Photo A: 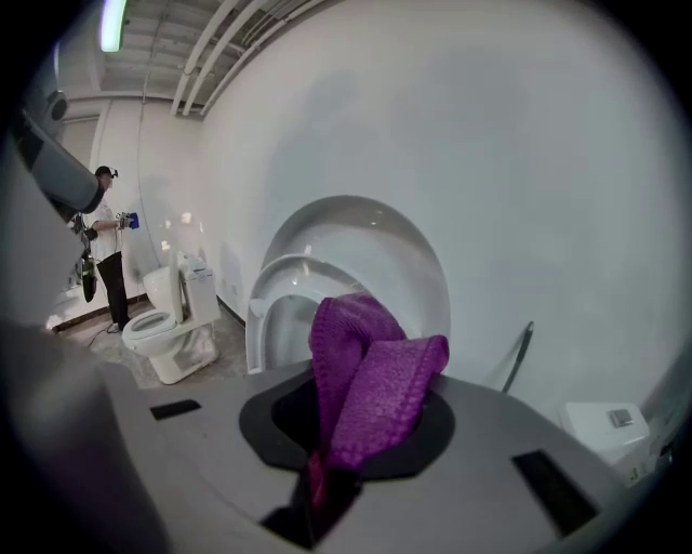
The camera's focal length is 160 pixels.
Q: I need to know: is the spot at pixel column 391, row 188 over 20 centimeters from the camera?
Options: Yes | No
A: Yes
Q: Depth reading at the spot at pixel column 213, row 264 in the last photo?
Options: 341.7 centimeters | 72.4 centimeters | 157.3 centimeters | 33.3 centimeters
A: 157.3 centimeters
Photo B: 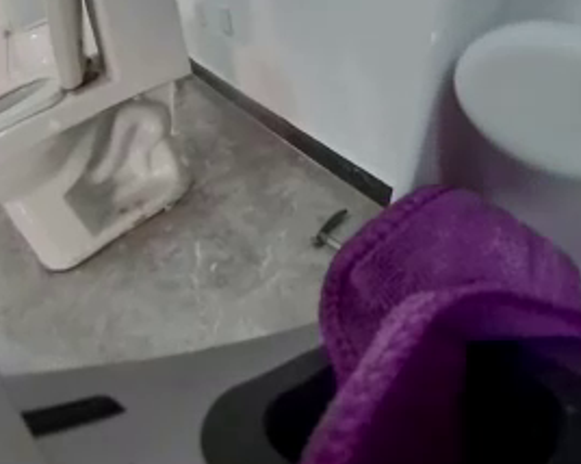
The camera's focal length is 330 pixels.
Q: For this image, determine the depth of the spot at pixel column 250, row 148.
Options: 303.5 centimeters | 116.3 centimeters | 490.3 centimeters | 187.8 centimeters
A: 116.3 centimeters
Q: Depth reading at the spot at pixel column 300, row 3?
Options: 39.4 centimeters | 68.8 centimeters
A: 68.8 centimeters
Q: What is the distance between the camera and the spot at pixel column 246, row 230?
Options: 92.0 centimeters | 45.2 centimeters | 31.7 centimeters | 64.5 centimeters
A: 92.0 centimeters
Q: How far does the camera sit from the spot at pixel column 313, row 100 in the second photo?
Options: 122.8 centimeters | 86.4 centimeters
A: 86.4 centimeters
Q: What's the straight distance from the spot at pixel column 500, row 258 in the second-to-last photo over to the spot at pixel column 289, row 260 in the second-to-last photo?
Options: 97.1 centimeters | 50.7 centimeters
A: 50.7 centimeters
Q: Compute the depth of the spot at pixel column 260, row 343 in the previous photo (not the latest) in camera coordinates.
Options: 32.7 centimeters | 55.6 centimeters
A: 32.7 centimeters
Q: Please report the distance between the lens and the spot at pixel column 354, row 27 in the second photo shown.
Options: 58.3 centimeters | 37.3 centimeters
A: 58.3 centimeters
